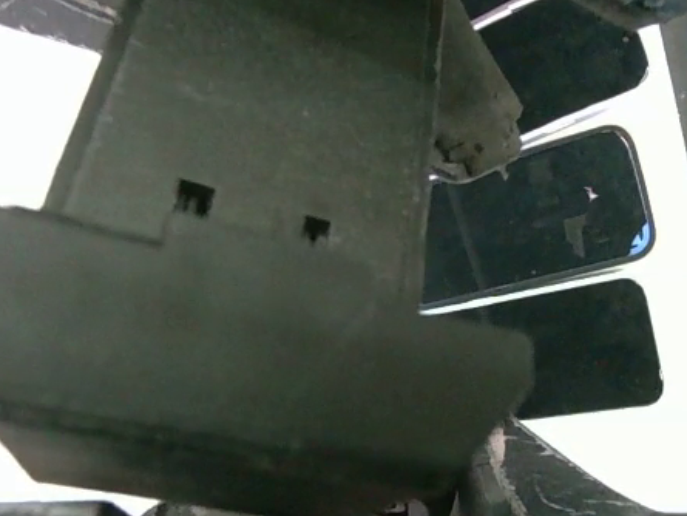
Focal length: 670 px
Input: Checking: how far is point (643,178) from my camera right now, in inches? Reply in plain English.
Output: The distance between the lens and point (643,178) is 13.5 in.
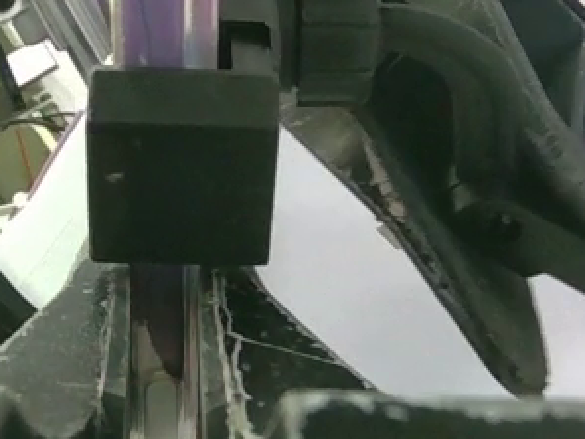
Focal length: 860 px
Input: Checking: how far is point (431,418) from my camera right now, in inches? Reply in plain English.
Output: The distance between the lens and point (431,418) is 1.4 in.
